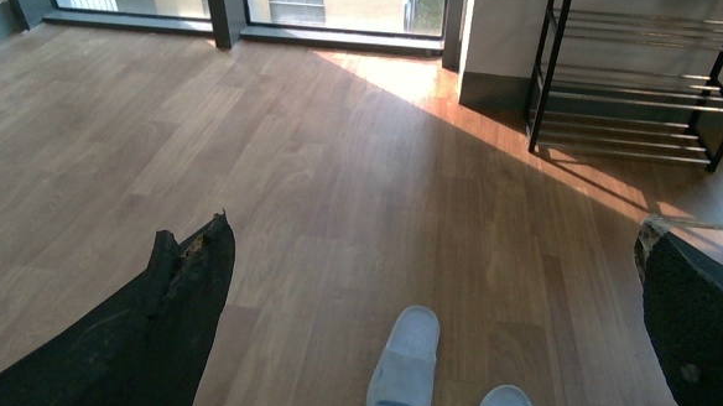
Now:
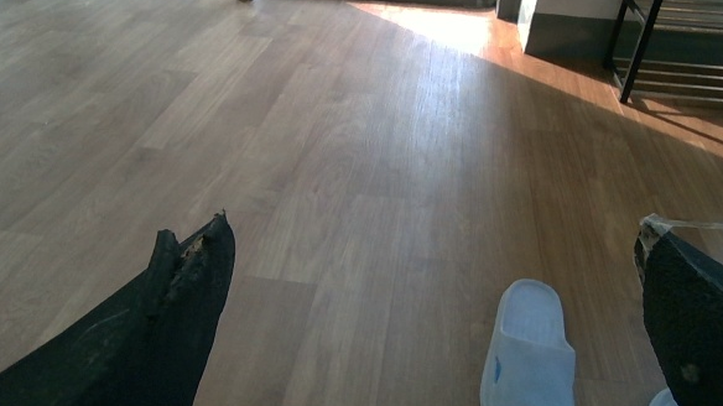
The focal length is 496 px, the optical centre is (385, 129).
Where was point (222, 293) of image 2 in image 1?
on the gripper
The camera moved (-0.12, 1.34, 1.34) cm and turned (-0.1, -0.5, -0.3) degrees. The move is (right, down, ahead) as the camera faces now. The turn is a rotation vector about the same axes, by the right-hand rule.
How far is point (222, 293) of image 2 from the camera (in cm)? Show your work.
Same point in image 1: it moves with the camera, so can't triangulate
Depth ≈ 9.4 cm
